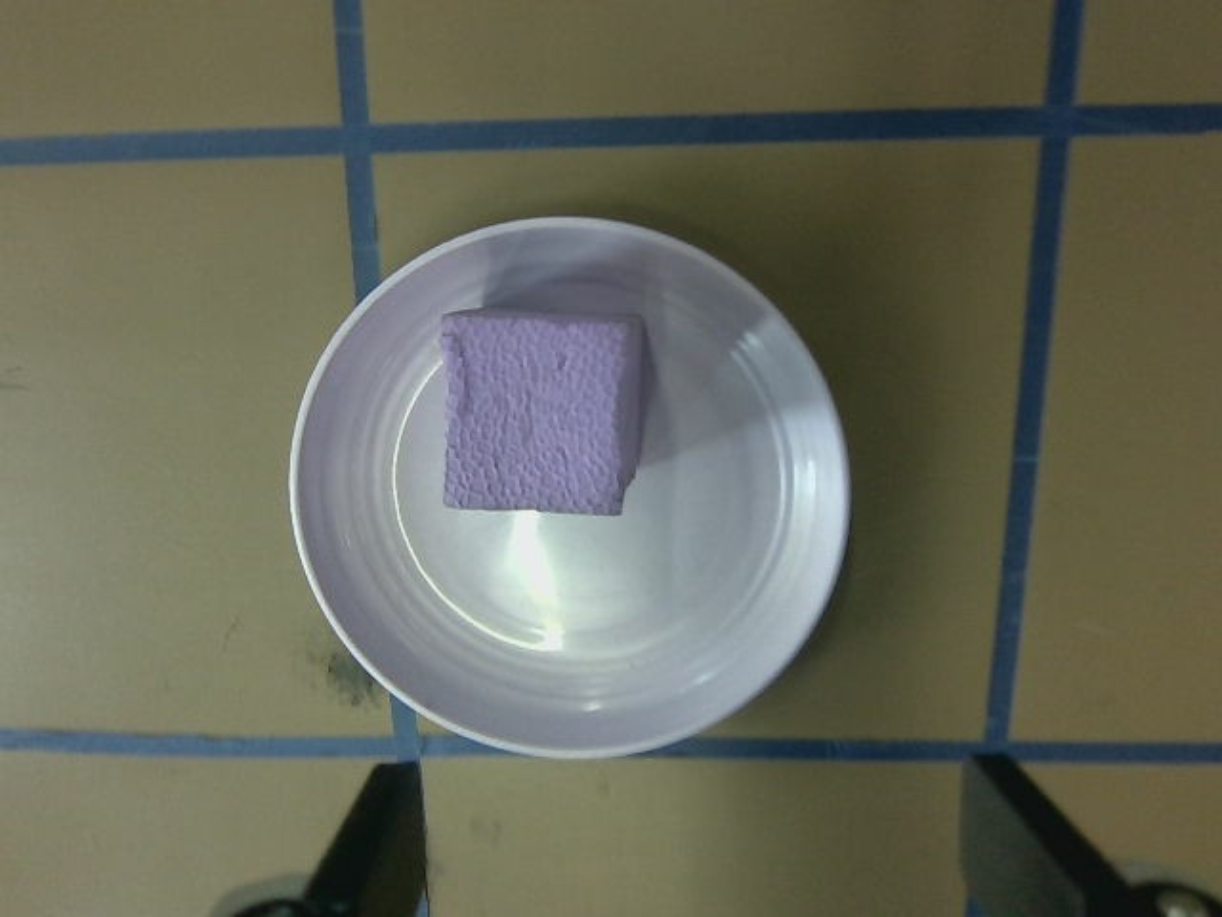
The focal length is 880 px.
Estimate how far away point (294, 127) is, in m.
0.31
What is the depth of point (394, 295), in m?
0.30
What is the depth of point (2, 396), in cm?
34.1
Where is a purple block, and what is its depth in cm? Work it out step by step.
Pixel: (545, 386)
Edges: (536, 509), (542, 315)
Size in the image = sqrt((542 - 536)**2 + (509 - 315)**2) = 194 px
True size ~ 5.9 cm
Depth = focal length * true size / size in the image = 880 * 5.9 / 194 = 26.8 cm
